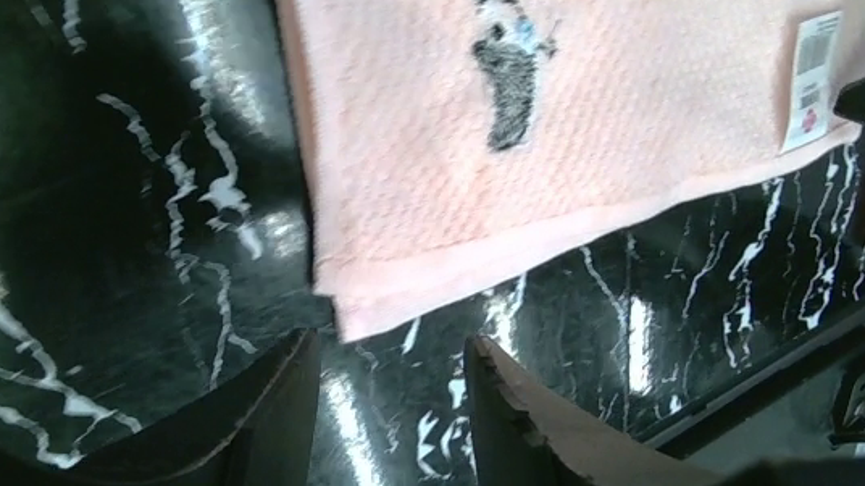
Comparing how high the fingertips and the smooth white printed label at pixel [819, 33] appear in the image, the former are lower.
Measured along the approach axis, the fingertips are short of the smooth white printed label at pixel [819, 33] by 145 mm.
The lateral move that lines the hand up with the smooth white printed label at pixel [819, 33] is 164 mm right.
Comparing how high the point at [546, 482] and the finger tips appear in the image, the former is lower.
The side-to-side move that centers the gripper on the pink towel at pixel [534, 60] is 43 mm right.
